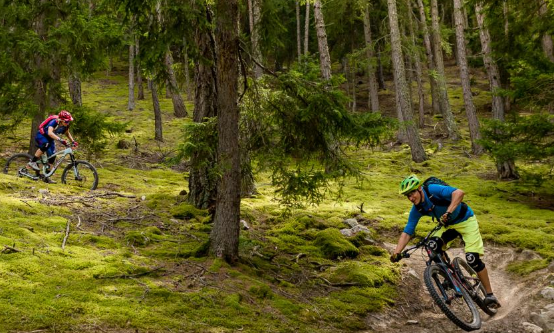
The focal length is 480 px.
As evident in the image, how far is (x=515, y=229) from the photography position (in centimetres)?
1145

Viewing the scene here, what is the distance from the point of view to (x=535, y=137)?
13621mm

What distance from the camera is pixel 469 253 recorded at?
7.26m

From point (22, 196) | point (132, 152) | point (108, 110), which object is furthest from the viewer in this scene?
point (108, 110)

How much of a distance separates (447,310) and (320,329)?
1.78 metres

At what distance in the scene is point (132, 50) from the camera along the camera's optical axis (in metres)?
28.1

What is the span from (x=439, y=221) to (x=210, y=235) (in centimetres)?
358

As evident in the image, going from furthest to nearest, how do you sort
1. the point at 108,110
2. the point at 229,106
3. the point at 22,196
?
1. the point at 108,110
2. the point at 22,196
3. the point at 229,106

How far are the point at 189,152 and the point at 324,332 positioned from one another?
365 cm

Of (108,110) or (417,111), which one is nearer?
(108,110)

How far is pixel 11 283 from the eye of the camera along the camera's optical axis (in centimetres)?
588

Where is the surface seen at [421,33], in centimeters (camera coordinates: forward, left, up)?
(2861, -839, 783)

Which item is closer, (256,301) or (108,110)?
(256,301)

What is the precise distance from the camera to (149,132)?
2400 cm

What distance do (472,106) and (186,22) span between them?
1600 cm

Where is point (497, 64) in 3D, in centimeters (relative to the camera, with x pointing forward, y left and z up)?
(1782, -788, 368)

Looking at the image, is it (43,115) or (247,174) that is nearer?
(247,174)

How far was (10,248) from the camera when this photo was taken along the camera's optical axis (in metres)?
6.84

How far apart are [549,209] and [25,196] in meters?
13.6

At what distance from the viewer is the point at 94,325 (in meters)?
5.34

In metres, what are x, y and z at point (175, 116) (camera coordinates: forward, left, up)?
(28.23, 6.16, 3.03)

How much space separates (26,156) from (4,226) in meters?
5.51

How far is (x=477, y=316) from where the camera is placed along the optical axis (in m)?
6.99
